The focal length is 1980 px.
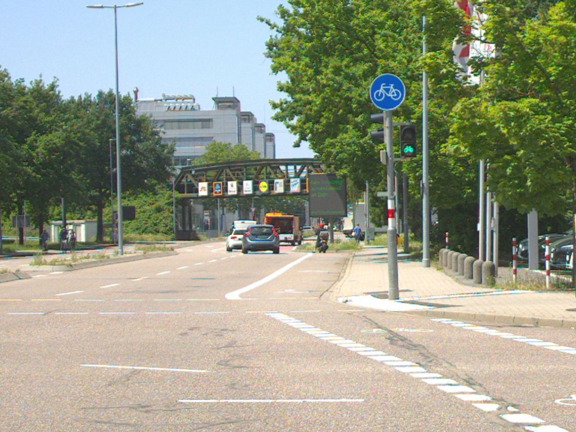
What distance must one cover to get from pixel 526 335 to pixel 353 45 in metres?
43.5

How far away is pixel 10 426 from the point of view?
44.1 ft

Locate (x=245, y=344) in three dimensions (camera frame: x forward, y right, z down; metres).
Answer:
(21.82, -0.46, 1.41)

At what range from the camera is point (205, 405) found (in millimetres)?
14923

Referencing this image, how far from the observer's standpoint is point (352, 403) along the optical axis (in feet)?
48.6

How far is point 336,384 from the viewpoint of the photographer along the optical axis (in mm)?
16375

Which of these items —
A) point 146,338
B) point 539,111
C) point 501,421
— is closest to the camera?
point 501,421

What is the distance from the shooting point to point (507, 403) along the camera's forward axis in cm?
1470

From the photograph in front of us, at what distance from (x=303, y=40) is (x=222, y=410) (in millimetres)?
54647

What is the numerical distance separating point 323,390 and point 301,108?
2492 inches

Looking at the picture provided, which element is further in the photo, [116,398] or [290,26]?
[290,26]

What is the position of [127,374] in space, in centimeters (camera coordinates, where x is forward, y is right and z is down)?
(1764, -143, 140)

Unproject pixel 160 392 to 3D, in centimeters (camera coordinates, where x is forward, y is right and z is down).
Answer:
(1582, -102, 140)

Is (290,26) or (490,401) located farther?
(290,26)

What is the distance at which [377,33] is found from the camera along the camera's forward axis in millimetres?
65435

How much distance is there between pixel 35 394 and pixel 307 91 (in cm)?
5331

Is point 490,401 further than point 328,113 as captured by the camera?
No

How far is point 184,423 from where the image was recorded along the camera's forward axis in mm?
13636

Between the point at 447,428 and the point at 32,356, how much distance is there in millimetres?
7831

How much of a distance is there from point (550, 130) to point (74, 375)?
15.8m

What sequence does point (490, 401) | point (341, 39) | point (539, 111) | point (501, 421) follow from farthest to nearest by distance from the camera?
point (341, 39) > point (539, 111) > point (490, 401) > point (501, 421)

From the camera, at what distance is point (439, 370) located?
17.7 metres

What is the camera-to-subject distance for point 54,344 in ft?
72.8
